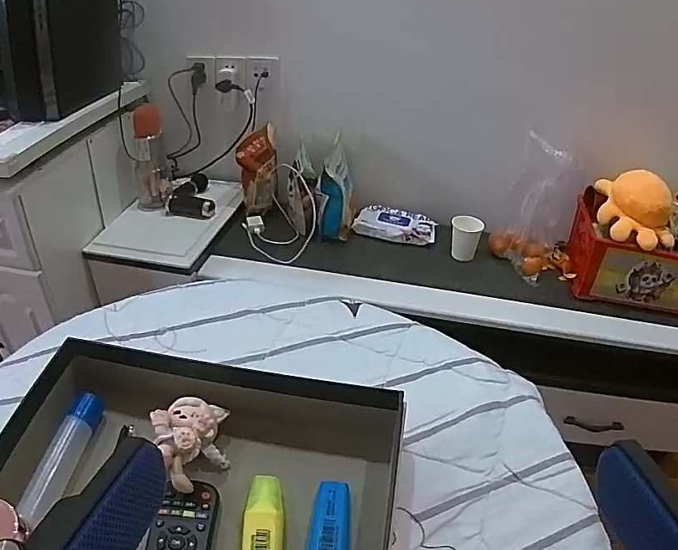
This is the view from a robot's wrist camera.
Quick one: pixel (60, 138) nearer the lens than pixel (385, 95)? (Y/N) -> Y.
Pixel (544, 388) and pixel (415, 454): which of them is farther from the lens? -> Pixel (544, 388).
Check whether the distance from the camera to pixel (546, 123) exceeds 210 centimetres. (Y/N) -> N.
